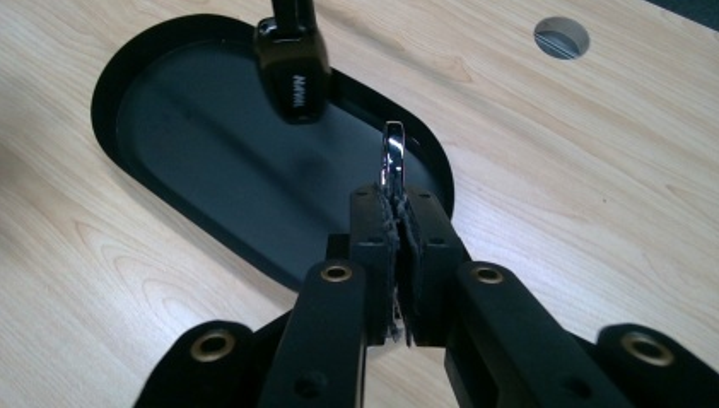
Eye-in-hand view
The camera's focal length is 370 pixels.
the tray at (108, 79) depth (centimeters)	30
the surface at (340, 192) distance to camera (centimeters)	28
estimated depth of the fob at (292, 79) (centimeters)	21
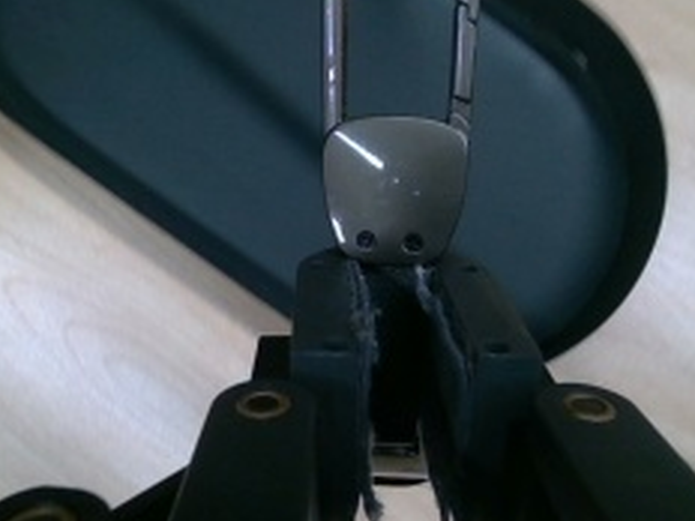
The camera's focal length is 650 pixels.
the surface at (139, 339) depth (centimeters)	25
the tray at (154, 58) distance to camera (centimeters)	26
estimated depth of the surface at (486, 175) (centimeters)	26
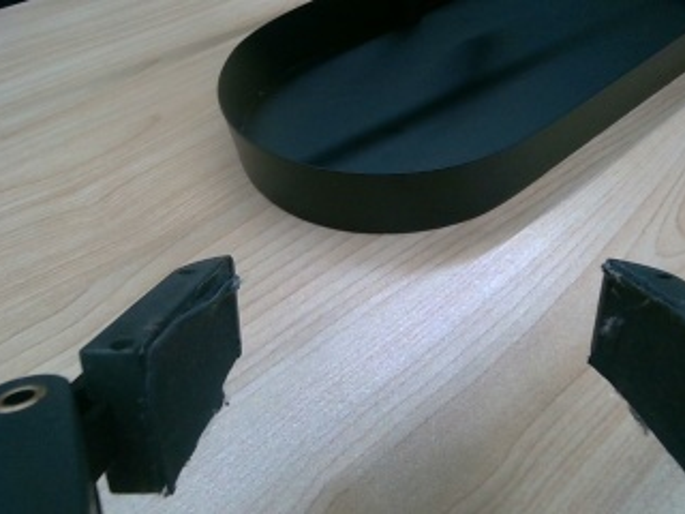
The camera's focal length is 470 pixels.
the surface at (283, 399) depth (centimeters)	14
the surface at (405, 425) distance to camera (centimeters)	13
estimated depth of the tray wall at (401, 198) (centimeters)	16
